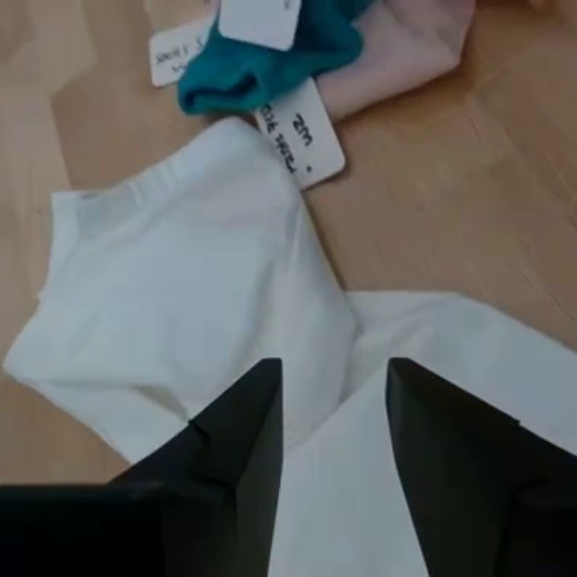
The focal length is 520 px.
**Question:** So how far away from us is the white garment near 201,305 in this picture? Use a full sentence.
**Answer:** The white garment near 201,305 lies at roughly 224mm from the camera.

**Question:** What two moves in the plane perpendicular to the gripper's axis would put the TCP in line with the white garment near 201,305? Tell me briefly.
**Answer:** Move the gripper 47mm left and 28mm down.

